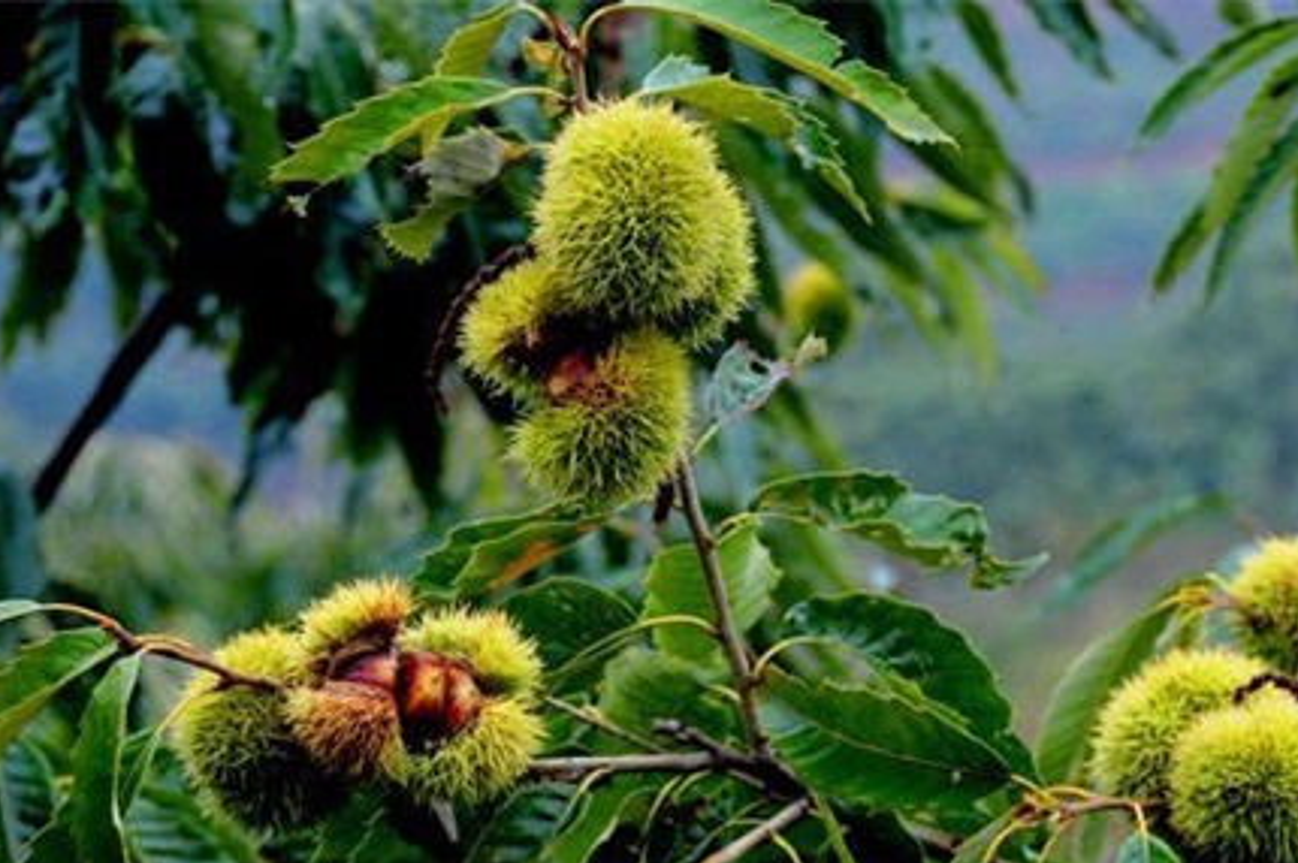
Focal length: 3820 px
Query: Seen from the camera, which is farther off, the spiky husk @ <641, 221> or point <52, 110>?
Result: point <52, 110>
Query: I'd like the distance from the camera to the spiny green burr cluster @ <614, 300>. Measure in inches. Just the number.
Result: 43.0
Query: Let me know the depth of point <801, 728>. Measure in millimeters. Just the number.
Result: 1154
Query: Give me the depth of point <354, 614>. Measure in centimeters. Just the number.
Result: 112.7
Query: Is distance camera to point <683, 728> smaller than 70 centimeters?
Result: No
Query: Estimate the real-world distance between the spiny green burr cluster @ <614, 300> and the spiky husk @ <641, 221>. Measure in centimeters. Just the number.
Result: 2.7
